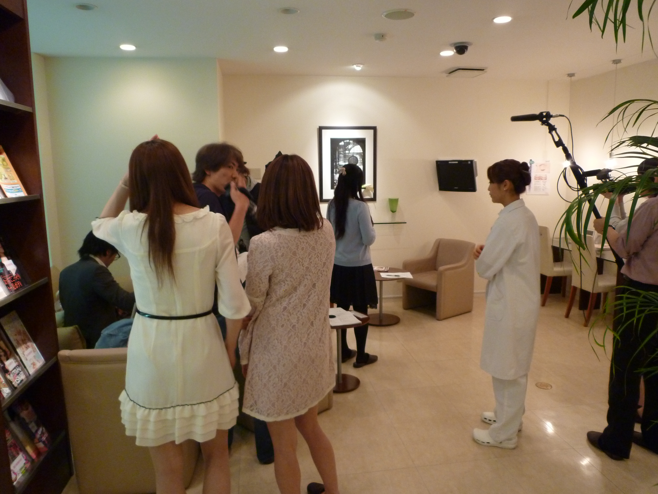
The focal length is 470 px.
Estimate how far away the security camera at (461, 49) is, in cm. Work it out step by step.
Edge pixels: (450, 44), (470, 44)
True size ~ 16.4 cm
Apparent size = 470 - 450 = 20 px
Depth = focal length * true size / apparent size = 470 * 16.4 / 20 = 385.4 cm
